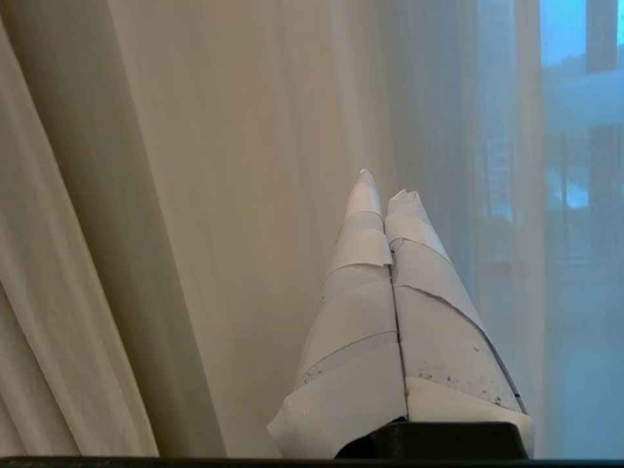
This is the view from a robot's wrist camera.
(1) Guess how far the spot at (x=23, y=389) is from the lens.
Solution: approximately 0.535 m
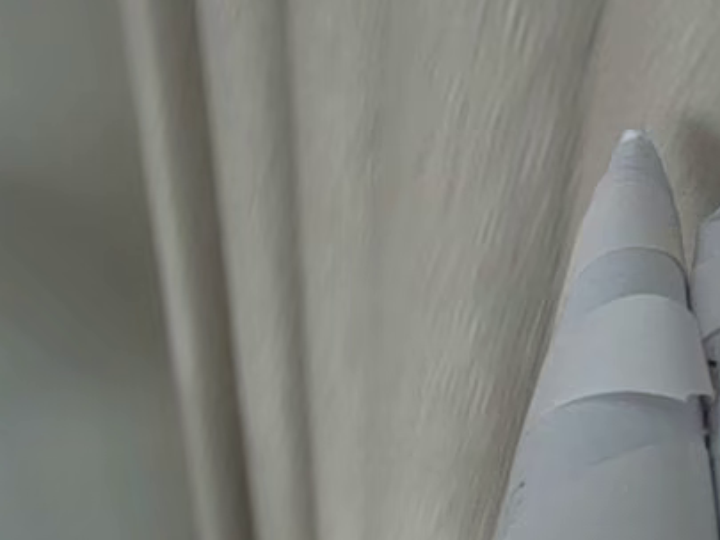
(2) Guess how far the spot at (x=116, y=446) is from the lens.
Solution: approximately 0.876 m
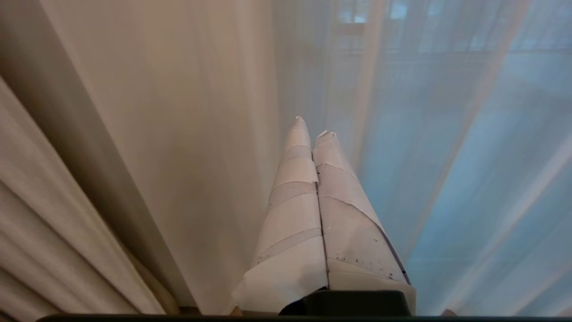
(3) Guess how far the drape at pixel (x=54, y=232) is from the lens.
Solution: approximately 0.564 m
